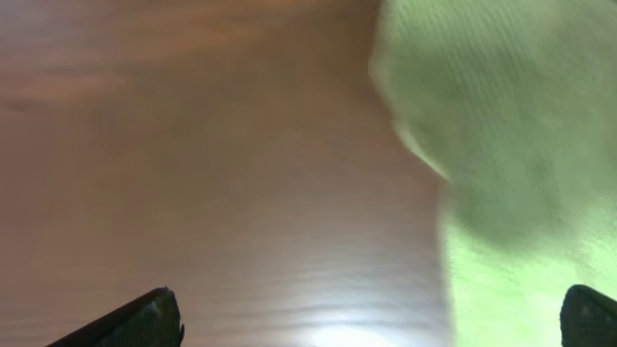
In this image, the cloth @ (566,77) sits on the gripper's right.
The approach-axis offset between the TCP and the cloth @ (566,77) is 4 inches.
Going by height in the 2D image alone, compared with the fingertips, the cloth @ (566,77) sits higher.
